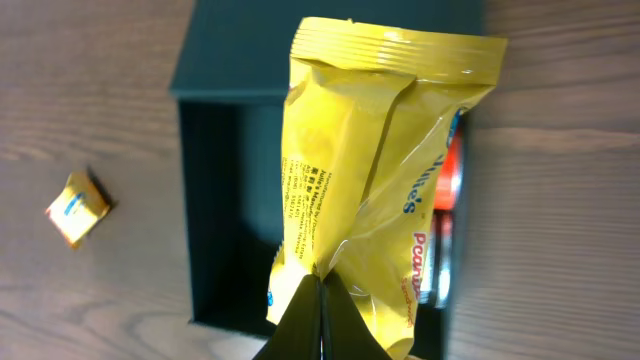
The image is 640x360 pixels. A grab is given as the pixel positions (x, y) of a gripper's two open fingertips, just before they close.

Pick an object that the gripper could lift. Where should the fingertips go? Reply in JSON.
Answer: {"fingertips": [[64, 185], [108, 238]]}

